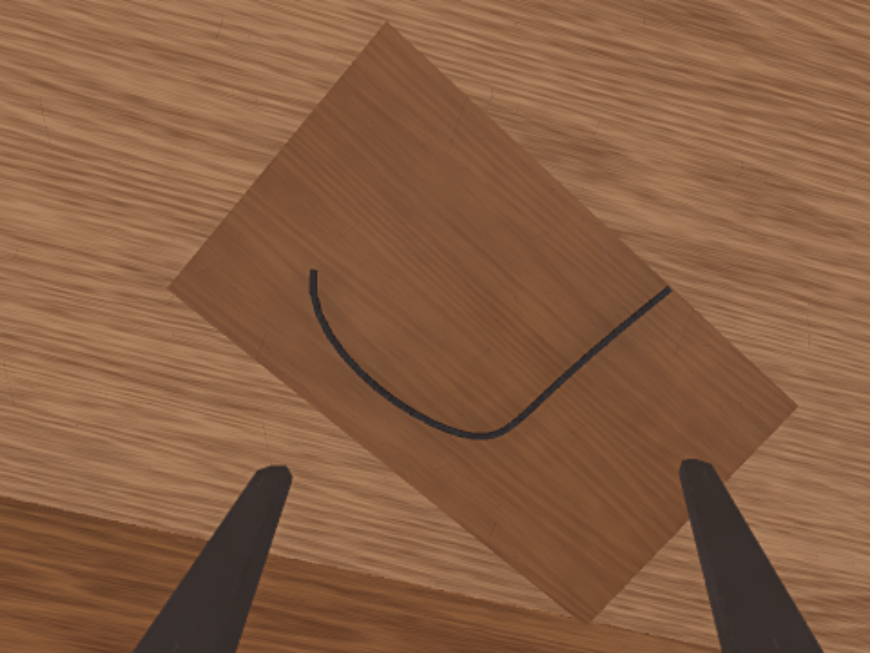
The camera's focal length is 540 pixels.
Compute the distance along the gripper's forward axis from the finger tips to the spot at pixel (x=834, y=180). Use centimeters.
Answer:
It's 25 cm.
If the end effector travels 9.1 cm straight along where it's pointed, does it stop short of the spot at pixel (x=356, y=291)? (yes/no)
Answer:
yes
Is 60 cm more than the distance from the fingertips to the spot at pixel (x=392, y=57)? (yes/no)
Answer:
yes
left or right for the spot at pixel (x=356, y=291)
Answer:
The spot at pixel (x=356, y=291)? left.
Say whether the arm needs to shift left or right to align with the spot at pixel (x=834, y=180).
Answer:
The answer is right.
